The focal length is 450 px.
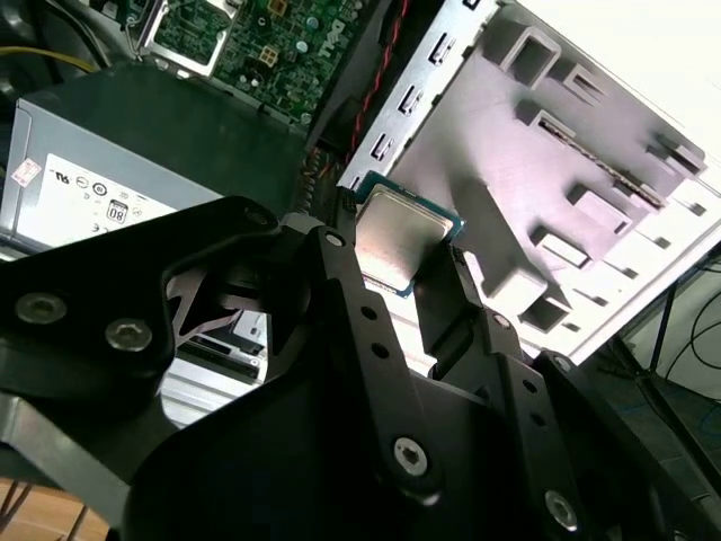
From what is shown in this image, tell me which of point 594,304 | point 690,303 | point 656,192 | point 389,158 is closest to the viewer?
point 389,158

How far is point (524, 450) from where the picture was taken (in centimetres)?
7.5

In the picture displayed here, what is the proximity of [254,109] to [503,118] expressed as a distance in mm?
193

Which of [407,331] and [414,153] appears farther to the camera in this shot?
[407,331]

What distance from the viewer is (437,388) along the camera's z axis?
0.288ft

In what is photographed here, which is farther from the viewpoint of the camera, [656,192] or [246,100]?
[656,192]

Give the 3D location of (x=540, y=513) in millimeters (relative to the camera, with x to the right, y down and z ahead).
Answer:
(26, 36, 64)

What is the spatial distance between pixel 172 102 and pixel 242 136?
0.149ft

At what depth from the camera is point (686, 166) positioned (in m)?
0.349

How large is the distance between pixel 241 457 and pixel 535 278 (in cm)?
23.6

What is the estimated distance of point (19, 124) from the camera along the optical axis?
0.198 meters

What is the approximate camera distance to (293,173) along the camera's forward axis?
28.3 centimetres

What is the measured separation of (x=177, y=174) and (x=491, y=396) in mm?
181

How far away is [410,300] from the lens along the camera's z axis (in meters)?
0.454

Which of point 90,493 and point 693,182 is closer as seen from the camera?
point 90,493

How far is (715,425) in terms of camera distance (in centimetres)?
185.6

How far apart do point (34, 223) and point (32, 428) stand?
0.206m

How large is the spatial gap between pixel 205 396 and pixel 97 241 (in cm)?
22.2

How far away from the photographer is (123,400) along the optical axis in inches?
2.51

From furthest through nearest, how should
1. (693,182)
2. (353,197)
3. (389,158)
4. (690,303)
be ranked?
(690,303)
(693,182)
(389,158)
(353,197)

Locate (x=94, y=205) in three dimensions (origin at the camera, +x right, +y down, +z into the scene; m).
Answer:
(-0.132, -0.031, 0.220)

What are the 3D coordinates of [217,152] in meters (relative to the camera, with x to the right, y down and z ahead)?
(-0.080, -0.065, 0.251)

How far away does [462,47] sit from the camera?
169 millimetres
